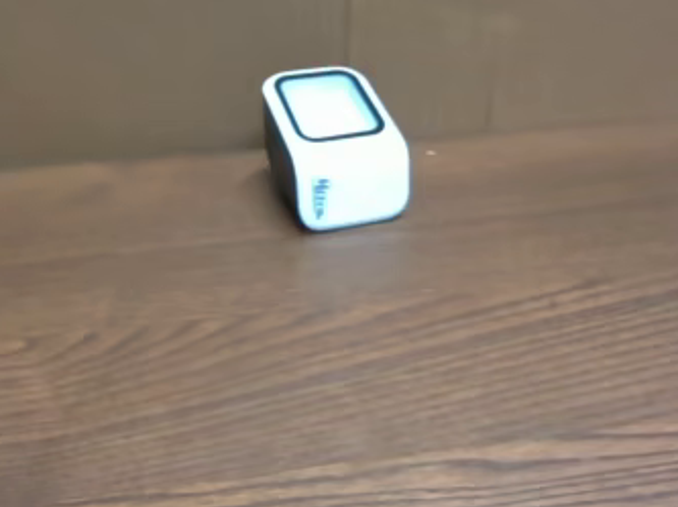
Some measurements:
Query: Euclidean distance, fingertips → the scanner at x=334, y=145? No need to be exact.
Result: About 392 millimeters.
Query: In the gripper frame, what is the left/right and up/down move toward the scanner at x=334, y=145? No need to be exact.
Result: 38 millimeters to the right, then 102 millimeters down.
